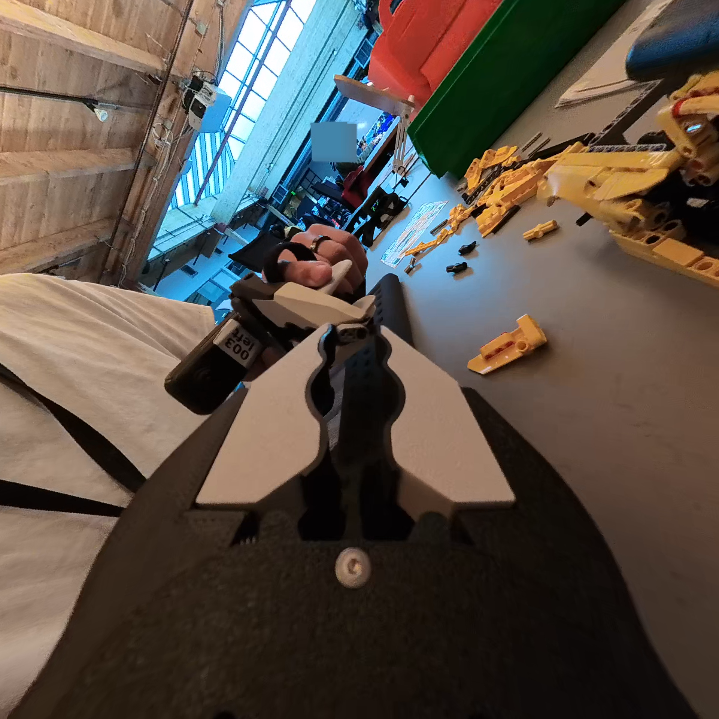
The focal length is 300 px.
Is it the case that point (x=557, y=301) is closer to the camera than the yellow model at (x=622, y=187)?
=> no
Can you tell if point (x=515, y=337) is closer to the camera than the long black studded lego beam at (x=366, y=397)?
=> yes
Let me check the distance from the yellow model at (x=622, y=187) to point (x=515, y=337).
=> approximately 9.3 centimeters
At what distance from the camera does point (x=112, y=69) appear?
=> approximately 328.2 centimeters
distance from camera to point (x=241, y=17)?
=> approximately 373.7 centimeters
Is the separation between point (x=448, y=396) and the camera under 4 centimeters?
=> no
